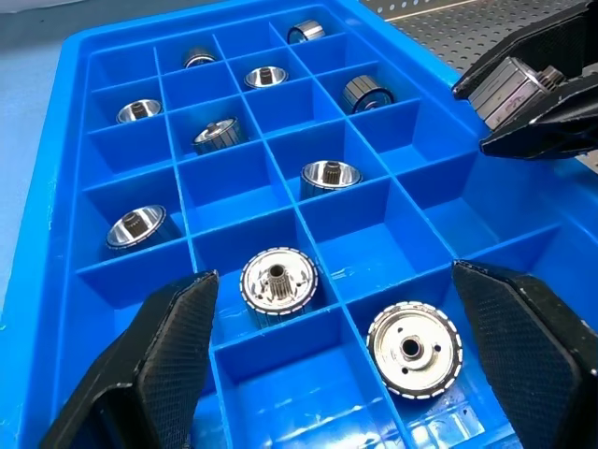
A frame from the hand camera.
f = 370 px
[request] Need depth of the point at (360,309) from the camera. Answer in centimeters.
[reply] 15.0 centimeters from the camera.
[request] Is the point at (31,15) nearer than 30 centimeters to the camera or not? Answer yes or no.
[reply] no
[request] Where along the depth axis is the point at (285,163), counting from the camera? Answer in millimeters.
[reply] The point at (285,163) sits about 231 millimeters away.
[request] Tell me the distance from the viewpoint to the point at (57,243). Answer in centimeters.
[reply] 16.2 centimeters or so.
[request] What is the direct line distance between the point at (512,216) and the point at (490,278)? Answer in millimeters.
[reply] Around 115 millimeters, point to point.
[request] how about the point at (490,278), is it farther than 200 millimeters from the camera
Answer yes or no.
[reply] no
